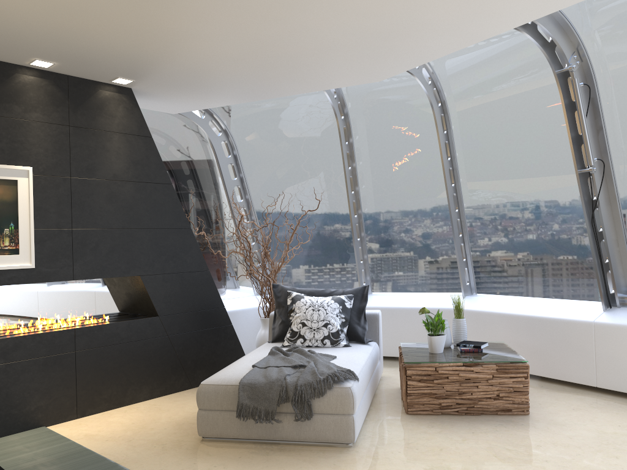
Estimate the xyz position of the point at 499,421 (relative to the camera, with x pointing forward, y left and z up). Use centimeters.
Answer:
(411, -141, -142)

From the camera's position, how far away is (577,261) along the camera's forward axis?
5.30 metres

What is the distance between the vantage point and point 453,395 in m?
4.29

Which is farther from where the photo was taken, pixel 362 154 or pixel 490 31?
pixel 362 154

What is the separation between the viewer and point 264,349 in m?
4.94

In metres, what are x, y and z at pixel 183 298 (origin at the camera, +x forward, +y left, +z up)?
(5.37, 1.28, -0.63)

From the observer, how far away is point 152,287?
16.8 feet

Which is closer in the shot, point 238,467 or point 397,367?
point 238,467

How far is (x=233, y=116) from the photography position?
22.3 feet

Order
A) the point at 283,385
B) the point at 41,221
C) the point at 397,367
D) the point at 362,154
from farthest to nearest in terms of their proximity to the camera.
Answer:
the point at 362,154 > the point at 397,367 > the point at 41,221 > the point at 283,385

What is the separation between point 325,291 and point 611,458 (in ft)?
9.20

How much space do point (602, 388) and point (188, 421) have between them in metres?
3.66

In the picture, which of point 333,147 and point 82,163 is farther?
point 333,147

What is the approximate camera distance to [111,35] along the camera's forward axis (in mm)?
3798

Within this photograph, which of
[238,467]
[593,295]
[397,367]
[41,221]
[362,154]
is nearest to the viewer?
[238,467]

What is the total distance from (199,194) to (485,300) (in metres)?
3.59

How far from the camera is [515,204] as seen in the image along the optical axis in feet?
18.5

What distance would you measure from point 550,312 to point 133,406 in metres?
3.98

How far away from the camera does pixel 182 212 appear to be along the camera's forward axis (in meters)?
5.40

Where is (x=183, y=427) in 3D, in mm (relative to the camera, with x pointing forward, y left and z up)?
(4237, 1015, -1503)

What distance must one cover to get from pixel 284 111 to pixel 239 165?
1.01 meters

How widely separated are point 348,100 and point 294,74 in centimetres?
152

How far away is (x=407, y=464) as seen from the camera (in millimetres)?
3382
